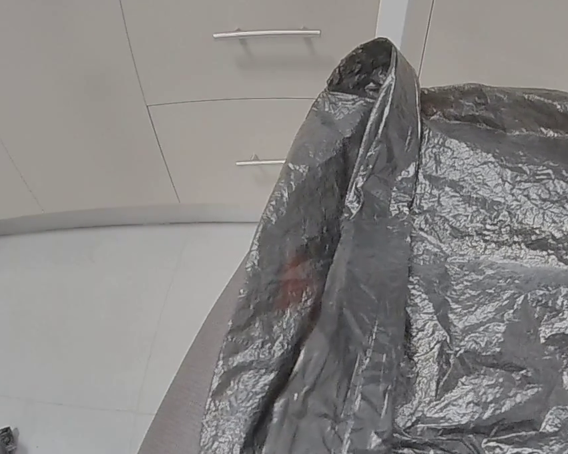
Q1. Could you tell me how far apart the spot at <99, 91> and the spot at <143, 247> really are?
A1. ~37.8 cm

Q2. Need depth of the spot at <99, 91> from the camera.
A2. Its depth is about 59.7 cm.

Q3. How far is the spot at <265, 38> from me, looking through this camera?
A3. It's about 51.4 cm away.

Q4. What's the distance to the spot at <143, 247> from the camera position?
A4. Maybe 84.8 cm.

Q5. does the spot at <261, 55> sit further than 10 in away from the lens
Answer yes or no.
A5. Yes.

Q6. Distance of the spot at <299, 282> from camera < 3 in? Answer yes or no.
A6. No.

